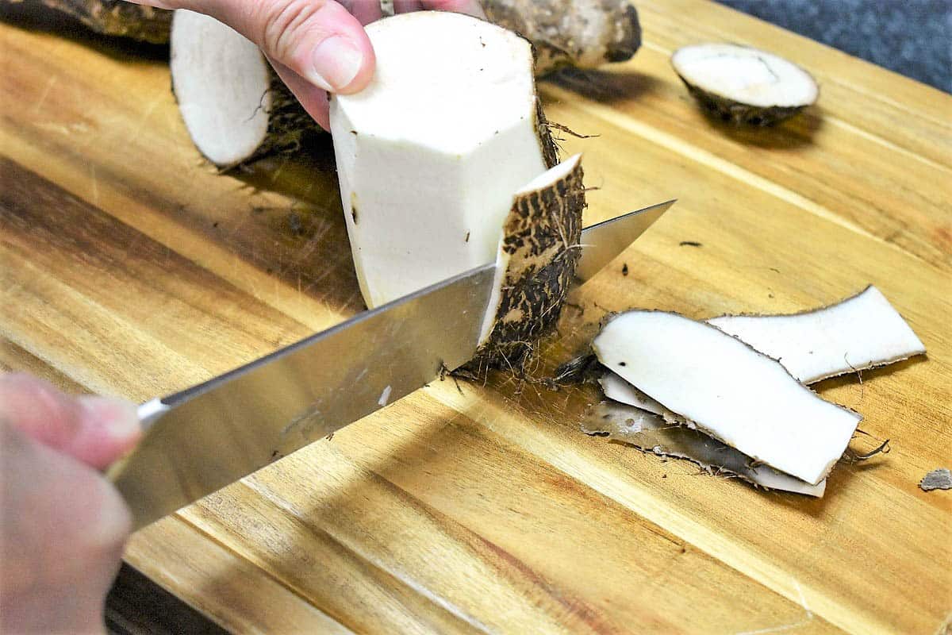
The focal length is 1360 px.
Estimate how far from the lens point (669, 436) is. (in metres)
0.448 metres
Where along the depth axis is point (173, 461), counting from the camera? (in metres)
0.384 metres
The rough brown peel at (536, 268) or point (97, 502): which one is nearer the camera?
point (97, 502)
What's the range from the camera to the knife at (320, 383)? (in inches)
16.1 inches
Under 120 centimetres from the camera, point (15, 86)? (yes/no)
yes
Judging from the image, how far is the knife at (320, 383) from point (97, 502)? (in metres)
0.082 metres
